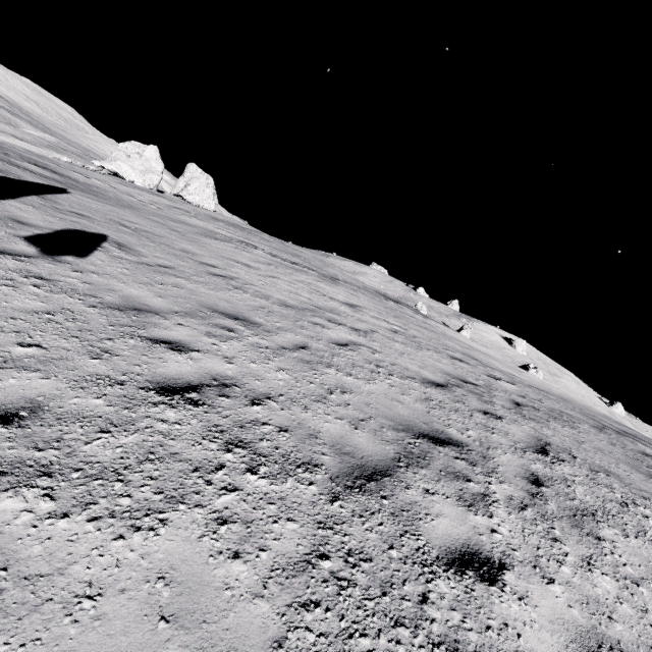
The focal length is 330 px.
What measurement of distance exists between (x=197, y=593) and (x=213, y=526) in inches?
17.1

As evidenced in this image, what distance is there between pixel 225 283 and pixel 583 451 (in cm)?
868

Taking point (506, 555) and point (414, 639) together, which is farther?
point (506, 555)

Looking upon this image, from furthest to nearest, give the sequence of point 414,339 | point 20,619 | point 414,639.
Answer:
point 414,339 > point 414,639 > point 20,619

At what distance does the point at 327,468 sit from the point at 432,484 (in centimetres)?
127

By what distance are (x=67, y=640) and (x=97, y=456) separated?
116cm

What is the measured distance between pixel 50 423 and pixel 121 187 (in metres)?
21.1

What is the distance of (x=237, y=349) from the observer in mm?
5016

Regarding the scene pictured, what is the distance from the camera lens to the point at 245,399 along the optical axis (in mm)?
3855

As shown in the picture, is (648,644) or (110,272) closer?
(648,644)

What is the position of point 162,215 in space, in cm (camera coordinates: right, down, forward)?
(-782, -528, 1559)

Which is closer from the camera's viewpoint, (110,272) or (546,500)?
(546,500)

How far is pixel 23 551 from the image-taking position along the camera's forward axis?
1.75 metres

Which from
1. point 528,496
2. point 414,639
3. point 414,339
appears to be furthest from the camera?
point 414,339

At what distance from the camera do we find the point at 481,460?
453 centimetres

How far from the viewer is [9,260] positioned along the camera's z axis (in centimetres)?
491

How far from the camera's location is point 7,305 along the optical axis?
12.5 ft

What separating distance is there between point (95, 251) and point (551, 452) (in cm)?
961

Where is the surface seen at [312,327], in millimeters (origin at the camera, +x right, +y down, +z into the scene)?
(-322, 36, 7625)

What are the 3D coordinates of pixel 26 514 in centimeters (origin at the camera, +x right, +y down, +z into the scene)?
(-176, 111, 192)

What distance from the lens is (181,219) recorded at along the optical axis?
55.8ft

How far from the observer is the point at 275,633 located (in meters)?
1.84

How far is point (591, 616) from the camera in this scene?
8.98ft
